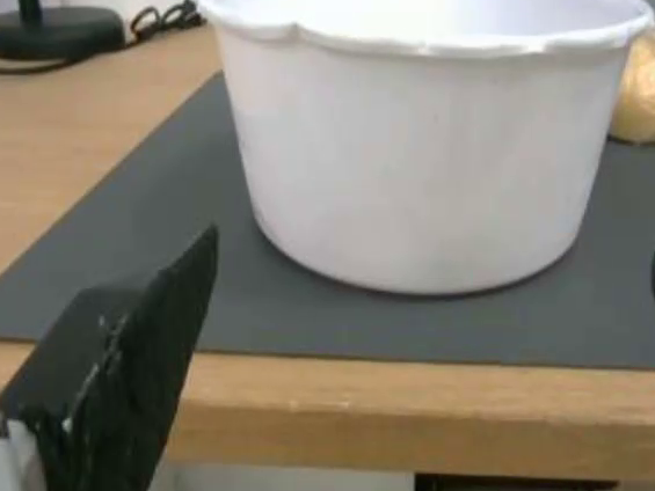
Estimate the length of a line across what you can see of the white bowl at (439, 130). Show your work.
True size ≈ 18.0 cm
Endpoints: (235, 124), (606, 136)
Size in the image = √((606 − 235)² + (136 − 124)²) = 371 px
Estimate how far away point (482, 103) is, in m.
0.230
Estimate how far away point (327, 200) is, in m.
0.255
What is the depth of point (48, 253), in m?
0.300
